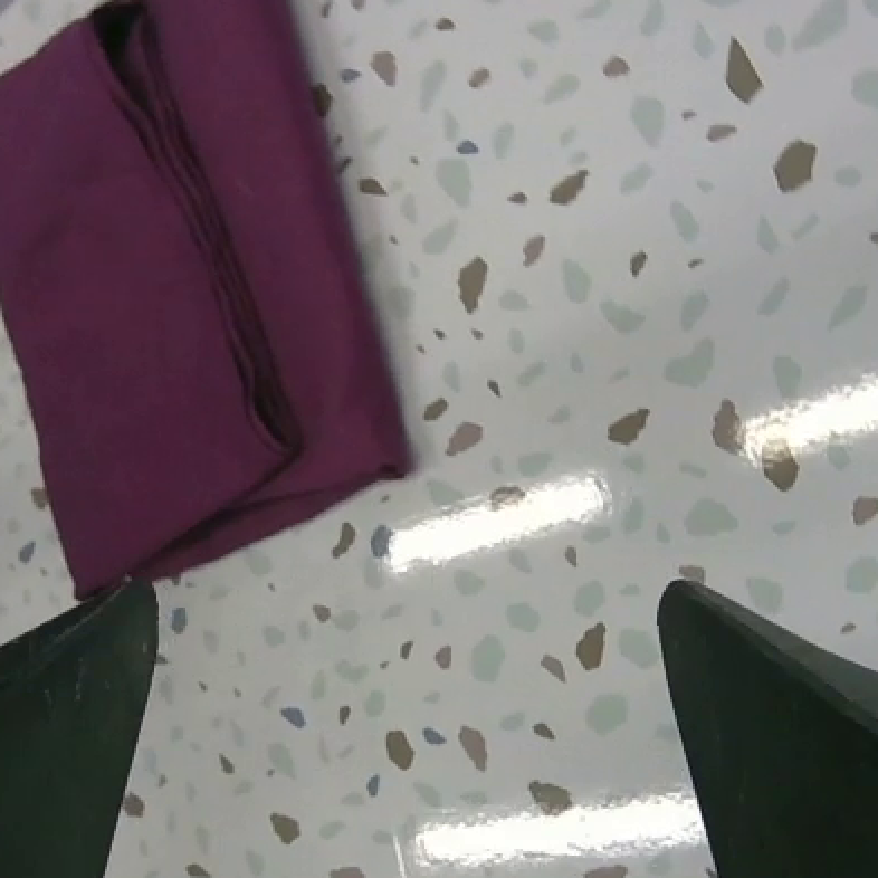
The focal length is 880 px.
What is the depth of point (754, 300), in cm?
33.5
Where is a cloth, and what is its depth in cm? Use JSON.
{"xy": [186, 309], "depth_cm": 45.6}
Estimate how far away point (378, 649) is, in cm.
42.2
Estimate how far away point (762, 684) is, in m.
0.107
